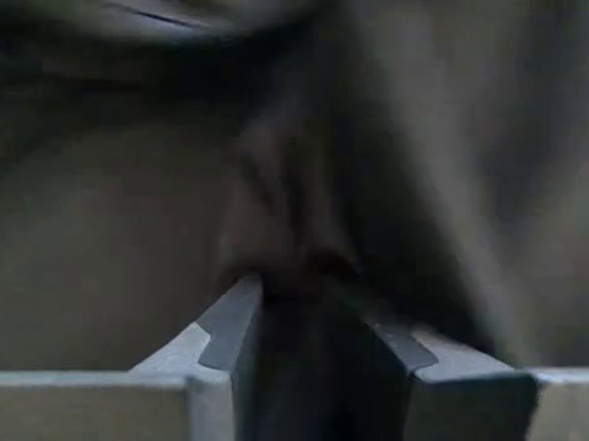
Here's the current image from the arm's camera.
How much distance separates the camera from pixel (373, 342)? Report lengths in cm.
It's roughly 7.4cm from the lens.

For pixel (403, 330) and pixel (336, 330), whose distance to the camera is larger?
That would be pixel (336, 330).

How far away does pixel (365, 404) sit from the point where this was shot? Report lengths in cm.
Somewhere near 8.1cm.

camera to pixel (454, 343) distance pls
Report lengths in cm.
6.8cm or so.

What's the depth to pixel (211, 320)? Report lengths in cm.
Looks like 7.4cm.

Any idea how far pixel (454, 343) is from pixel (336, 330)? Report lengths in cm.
Straight line: 3.3cm.

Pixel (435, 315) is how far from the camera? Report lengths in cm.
About 8.4cm.

